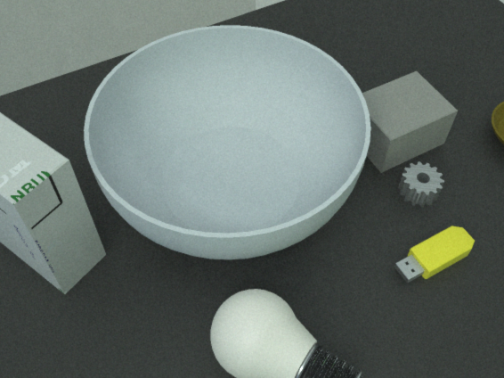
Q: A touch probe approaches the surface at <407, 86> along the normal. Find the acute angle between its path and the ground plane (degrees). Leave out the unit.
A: 90
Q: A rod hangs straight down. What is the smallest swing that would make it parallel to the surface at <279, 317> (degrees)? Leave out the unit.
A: 59
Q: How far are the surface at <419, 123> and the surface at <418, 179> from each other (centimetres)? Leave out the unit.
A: 3.6
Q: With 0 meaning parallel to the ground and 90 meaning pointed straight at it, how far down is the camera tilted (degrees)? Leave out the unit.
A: 54
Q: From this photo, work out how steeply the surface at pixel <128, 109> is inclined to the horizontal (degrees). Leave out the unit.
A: 67
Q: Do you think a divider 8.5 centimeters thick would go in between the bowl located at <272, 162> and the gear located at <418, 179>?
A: Nope.
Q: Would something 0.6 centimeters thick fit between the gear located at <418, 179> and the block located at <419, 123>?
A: Yep.
